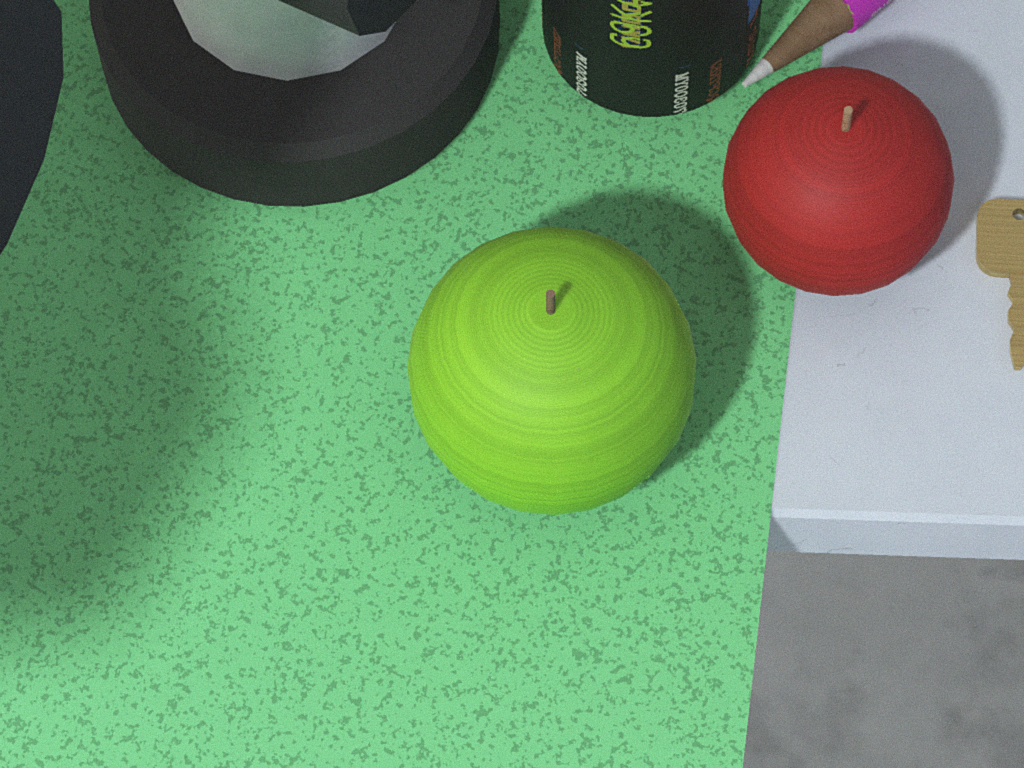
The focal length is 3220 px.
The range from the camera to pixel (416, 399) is 889 millimetres.
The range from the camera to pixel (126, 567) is 918 millimetres.
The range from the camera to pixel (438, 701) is 899 millimetres.
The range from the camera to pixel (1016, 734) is 1757 millimetres.
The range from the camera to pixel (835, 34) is 978 millimetres.
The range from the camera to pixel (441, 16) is 954 millimetres.
